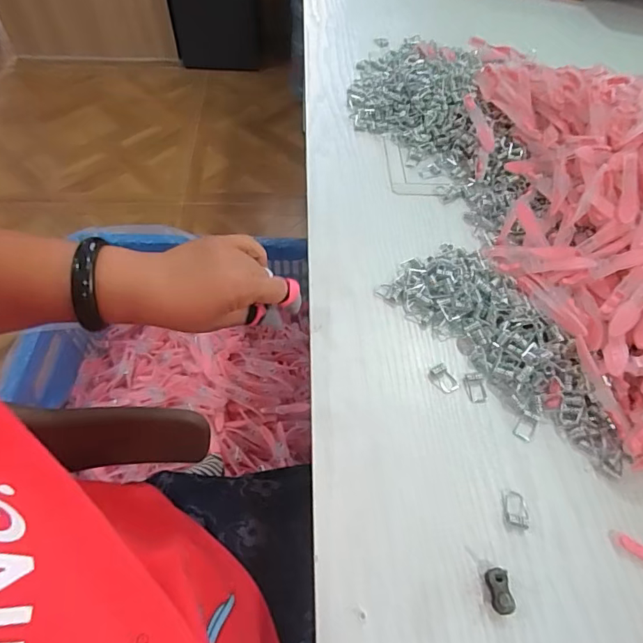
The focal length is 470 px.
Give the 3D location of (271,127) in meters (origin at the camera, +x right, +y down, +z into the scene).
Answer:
(-0.194, -0.758, 1.758)

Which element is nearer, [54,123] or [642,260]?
[642,260]

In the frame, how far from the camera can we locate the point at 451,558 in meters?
0.319

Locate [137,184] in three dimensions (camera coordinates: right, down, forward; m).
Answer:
(-0.644, -0.489, 1.621)

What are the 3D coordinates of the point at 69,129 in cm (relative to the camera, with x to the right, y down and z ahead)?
(-94.9, -72.9, 172.5)

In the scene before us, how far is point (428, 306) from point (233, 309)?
6.68 inches

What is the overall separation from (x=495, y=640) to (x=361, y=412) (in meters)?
0.157

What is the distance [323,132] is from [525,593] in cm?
48.6

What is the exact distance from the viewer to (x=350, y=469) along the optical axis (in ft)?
1.143

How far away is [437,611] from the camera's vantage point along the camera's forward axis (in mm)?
304

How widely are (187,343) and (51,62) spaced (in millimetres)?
1891

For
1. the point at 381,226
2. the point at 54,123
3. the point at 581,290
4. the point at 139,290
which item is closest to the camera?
the point at 139,290

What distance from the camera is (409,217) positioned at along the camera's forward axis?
0.488 m

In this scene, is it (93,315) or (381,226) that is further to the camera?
(381,226)

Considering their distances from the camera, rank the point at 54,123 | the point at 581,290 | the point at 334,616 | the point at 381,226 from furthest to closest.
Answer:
1. the point at 54,123
2. the point at 381,226
3. the point at 581,290
4. the point at 334,616

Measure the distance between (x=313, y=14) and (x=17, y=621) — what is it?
0.828 m

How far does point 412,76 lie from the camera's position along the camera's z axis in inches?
23.13

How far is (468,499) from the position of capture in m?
0.340

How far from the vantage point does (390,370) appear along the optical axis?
39.1 cm

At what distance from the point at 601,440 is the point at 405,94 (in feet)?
1.451

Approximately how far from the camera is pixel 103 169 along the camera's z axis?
1.641 meters

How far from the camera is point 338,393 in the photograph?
379 millimetres
